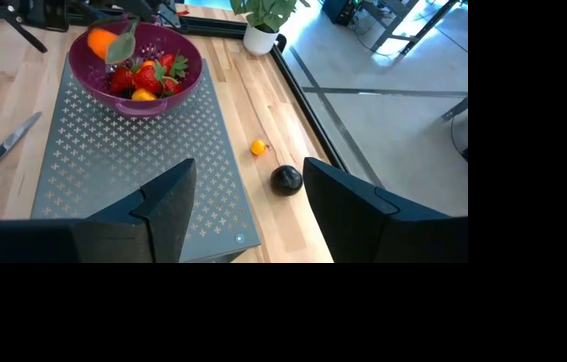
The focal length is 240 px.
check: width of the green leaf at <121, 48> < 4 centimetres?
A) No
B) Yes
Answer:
B
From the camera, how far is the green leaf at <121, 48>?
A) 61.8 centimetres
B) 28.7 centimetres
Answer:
B
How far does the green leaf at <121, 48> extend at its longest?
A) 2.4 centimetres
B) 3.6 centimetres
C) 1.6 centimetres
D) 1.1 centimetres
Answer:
B
